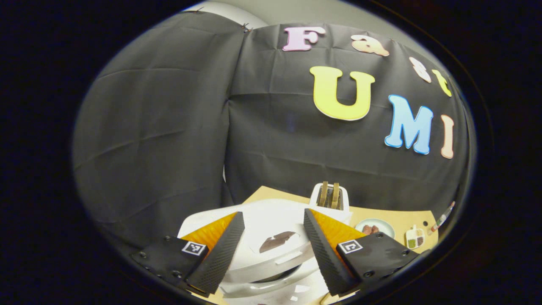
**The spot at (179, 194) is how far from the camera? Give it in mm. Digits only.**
651

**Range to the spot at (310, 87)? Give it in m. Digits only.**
0.592

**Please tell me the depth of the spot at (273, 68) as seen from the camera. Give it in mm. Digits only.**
635

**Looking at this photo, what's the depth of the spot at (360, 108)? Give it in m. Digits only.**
0.520

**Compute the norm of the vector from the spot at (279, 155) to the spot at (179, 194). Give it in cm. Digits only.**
66.8

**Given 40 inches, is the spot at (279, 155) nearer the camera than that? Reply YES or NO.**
YES

